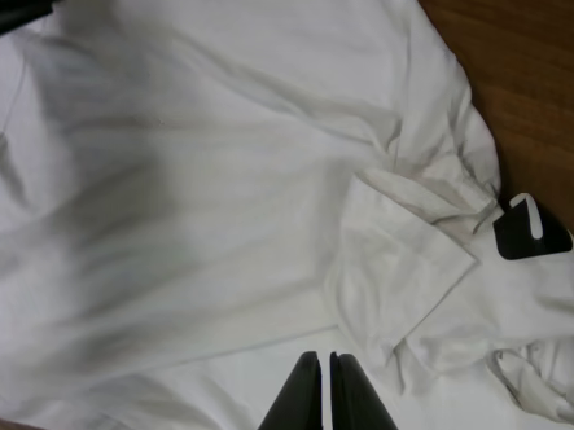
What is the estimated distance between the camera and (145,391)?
34.8 cm

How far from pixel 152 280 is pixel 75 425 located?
135 mm

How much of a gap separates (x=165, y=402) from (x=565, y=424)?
0.29m

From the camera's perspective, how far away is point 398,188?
27.3cm

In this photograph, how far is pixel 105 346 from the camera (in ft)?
1.18

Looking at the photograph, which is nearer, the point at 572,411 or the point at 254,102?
the point at 572,411

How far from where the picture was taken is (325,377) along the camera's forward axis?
0.32m

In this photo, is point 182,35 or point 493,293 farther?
point 182,35

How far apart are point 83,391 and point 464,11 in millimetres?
421

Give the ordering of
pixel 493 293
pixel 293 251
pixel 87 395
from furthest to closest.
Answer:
1. pixel 87 395
2. pixel 293 251
3. pixel 493 293

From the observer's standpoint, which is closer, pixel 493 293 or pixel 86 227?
pixel 493 293

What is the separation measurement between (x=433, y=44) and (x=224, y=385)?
302mm

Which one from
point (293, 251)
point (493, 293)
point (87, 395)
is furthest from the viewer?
point (87, 395)

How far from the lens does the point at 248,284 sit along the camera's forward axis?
331 mm

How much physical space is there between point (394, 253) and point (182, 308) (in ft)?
0.58

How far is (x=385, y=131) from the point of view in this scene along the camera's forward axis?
0.31m

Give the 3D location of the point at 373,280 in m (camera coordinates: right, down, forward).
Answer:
(0.058, 0.043, 0.273)

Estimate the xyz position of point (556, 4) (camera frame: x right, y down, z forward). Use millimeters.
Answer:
(191, -150, 277)

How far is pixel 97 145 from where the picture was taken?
14.55 inches

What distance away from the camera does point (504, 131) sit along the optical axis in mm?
285

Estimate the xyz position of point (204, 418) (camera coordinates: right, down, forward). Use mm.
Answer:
(-64, 159, 334)

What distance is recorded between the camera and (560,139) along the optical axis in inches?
10.80

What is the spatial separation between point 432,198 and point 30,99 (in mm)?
349
